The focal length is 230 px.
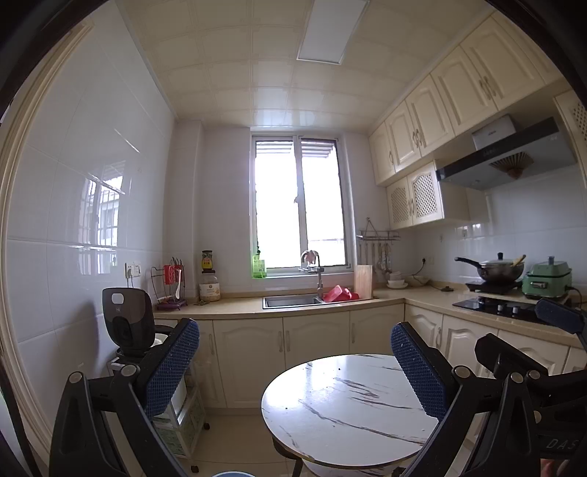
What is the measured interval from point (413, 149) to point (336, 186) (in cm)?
85.3

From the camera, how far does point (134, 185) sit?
105.4 cm

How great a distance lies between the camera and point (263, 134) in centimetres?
208.2

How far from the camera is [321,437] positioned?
341 millimetres

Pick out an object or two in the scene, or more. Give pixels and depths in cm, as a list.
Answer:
- round white marble-look table [345,411]: 42.1 cm

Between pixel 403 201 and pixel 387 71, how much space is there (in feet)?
3.64

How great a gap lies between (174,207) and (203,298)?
721mm

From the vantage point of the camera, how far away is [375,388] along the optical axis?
501 millimetres

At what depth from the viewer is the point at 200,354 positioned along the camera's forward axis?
1.23 metres

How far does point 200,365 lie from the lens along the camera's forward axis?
1.22 m

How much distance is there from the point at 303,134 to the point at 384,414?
2.33 m

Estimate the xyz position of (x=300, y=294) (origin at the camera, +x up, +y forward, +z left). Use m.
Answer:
(-0.305, 1.867, -0.020)

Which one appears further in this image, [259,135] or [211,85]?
[259,135]

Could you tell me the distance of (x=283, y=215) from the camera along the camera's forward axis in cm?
203.2

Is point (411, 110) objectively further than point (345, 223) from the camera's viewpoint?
No

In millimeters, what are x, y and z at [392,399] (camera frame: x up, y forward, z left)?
(-328, 439, -216)

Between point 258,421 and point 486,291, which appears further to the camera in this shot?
point 258,421

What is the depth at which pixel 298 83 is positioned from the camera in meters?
1.49
